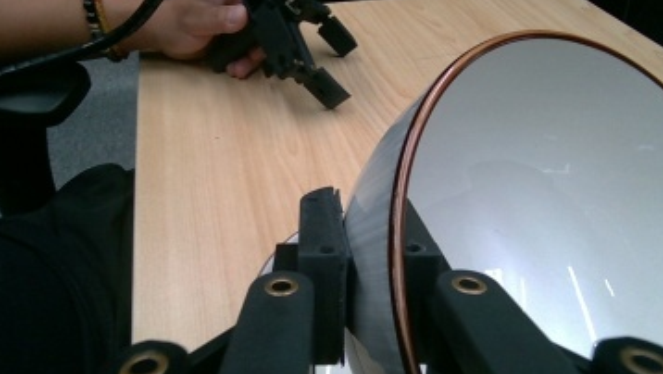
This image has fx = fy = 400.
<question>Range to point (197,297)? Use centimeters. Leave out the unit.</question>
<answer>24.5</answer>
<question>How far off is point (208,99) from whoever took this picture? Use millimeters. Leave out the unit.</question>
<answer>378</answer>
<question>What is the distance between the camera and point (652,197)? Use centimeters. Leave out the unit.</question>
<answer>15.6</answer>
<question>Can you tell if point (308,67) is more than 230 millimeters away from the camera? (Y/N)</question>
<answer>Y.</answer>
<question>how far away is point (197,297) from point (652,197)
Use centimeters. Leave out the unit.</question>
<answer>23.3</answer>
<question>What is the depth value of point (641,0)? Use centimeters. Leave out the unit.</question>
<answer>127.3</answer>
